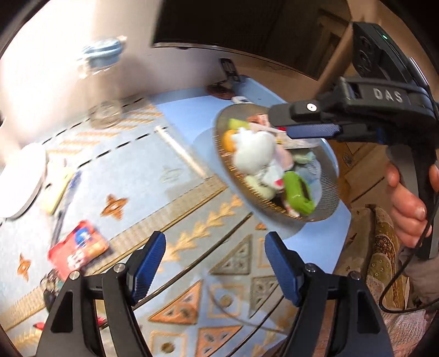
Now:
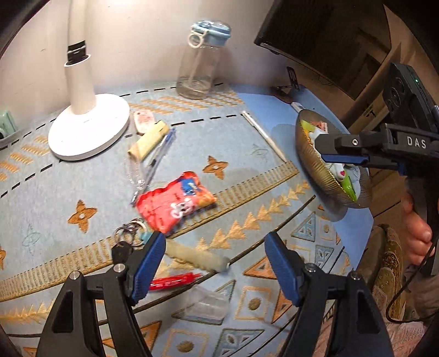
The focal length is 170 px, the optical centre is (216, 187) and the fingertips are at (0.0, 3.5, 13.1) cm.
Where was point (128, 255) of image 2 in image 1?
[49, 300]
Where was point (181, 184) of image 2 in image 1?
[75, 236]
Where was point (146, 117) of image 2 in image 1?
[61, 162]
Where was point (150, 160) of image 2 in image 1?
[58, 211]
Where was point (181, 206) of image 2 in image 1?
[75, 258]
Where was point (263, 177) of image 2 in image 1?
[170, 207]
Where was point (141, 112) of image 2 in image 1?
[57, 157]
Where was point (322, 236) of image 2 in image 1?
[262, 264]
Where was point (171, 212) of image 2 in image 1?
[68, 265]
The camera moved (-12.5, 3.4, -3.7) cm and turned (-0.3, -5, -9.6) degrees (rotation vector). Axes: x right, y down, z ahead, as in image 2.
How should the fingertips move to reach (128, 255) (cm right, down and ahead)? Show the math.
Match in image 1: (49, 300)
Lens distortion: too large to triangulate
Depth ≈ 14.6 cm
Right of the camera ≈ -8.9 cm
Down from the camera ≈ 6.9 cm
Offset = (right, down, depth) - fingertips = (-8.9, 6.9, 14.6) - (0.0, 3.5, 13.1) = (-8.9, 3.4, 1.5) cm
Would closing now pinch that exact spot? no
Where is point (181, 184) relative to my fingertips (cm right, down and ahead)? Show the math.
Match in image 1: (75, 236)
Lens distortion: too large to triangulate
Depth ≈ 20.0 cm
Right of the camera = (x - centre x) * depth / focal length = (181 - 216) * 20.0 / 170 = -4.1 cm
Down from the camera = (y - centre y) * depth / focal length = (184 - 187) * 20.0 / 170 = -0.4 cm
Offset = (right, down, depth) - fingertips = (-4.1, -0.4, 20.0) - (0.0, 3.5, 13.1) = (-4.1, -3.9, 6.9) cm
Would closing now pinch that exact spot? no
